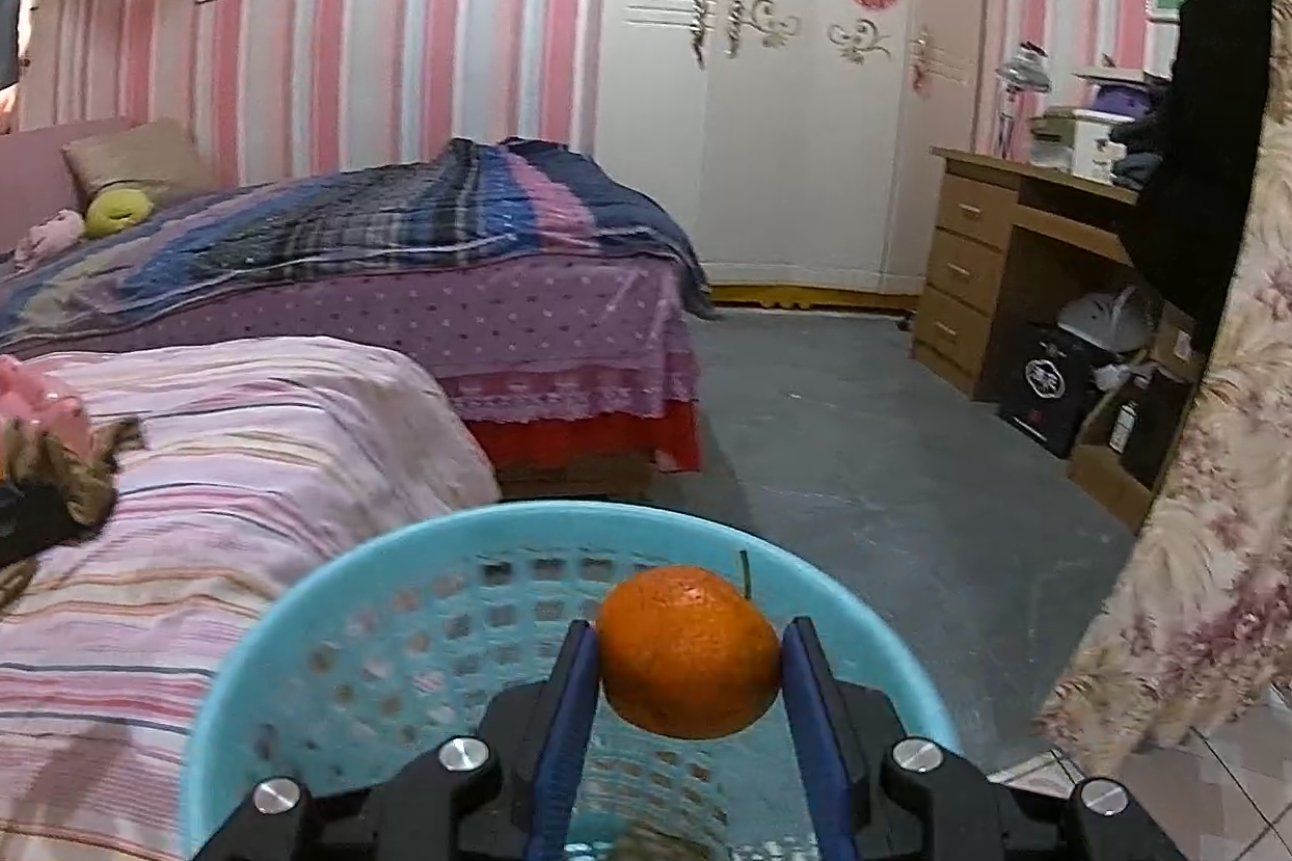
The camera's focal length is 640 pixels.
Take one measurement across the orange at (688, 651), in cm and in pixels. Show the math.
Real size ≈ 3.5 cm
Edges: (688, 566), (688, 738)
Size in pixels = 738 - 566 = 172 px
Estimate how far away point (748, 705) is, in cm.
11.8
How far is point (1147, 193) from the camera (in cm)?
100.1
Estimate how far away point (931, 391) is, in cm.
186.3
